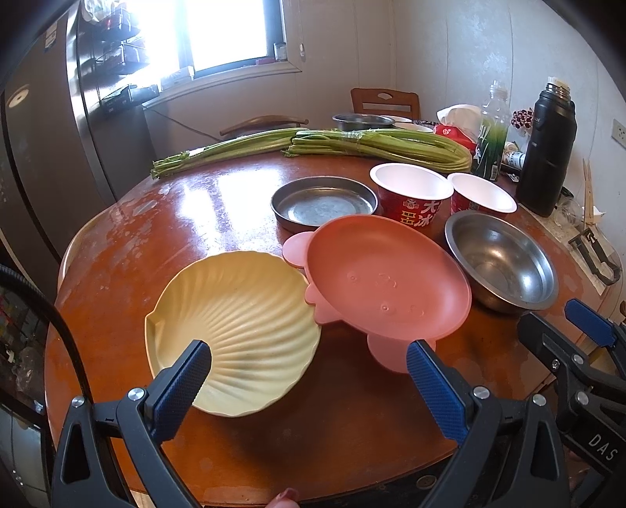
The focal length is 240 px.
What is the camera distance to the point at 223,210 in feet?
1.10

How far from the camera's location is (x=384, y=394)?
0.15 m

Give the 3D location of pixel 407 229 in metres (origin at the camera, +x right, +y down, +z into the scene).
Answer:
(0.100, -0.045, 0.231)

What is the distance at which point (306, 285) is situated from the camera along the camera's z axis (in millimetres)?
191

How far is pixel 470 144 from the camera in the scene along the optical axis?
0.39 m

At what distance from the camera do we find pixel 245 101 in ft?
3.44

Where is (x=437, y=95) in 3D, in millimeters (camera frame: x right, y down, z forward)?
(659, -926, 863)

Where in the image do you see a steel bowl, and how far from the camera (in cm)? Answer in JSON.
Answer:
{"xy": [500, 261], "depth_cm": 21.8}

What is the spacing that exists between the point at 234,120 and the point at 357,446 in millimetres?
1459

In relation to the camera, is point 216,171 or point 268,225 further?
point 216,171

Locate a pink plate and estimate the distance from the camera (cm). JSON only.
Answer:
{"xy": [383, 281], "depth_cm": 21.4}

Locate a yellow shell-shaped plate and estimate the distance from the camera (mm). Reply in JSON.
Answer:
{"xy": [243, 320], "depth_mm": 195}

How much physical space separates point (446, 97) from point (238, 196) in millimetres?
1186

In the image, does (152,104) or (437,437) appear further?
(152,104)

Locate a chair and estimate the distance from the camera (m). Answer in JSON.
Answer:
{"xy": [385, 101], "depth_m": 1.022}

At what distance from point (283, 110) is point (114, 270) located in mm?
1286

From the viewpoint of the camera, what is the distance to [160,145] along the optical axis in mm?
1049

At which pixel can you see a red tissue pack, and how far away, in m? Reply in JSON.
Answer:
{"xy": [454, 132], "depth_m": 0.407}

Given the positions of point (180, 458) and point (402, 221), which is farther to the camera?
point (402, 221)

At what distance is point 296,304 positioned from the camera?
0.19 m

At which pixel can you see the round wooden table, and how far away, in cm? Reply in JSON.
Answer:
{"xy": [243, 218], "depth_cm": 31.4}

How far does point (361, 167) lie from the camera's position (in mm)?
422

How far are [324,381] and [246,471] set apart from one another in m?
0.09
